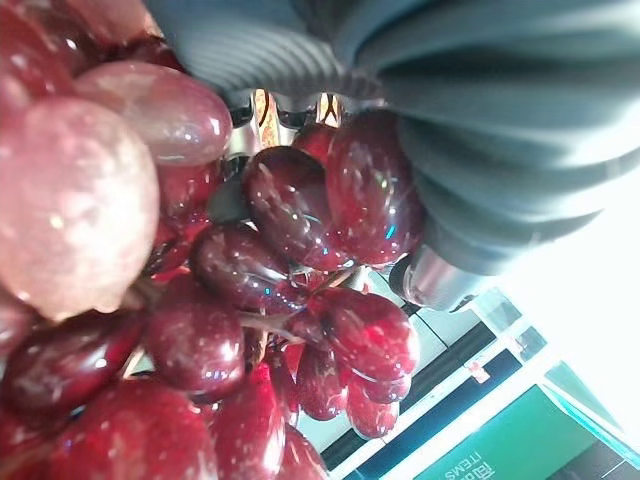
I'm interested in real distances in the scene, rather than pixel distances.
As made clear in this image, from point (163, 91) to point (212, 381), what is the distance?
0.239 feet

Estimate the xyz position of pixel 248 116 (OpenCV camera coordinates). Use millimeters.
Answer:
(-27, -49, 107)

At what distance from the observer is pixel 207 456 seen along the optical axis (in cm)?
7.3

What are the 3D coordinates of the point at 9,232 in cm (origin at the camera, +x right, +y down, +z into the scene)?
(-6.5, -0.5, 6.4)

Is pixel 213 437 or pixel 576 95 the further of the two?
pixel 213 437

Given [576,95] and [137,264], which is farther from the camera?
[137,264]

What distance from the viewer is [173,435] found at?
7.1 cm

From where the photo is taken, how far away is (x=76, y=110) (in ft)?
0.221

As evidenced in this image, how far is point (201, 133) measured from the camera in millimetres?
80

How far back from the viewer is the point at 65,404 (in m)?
0.072

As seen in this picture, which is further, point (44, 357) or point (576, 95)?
point (44, 357)

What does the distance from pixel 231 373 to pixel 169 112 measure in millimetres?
68

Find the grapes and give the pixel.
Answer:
[291, 251]

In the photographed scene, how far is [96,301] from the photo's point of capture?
76 mm

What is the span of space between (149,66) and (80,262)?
2.01 inches

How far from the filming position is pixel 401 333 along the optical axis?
0.089 metres

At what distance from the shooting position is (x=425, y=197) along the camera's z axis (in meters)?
0.066
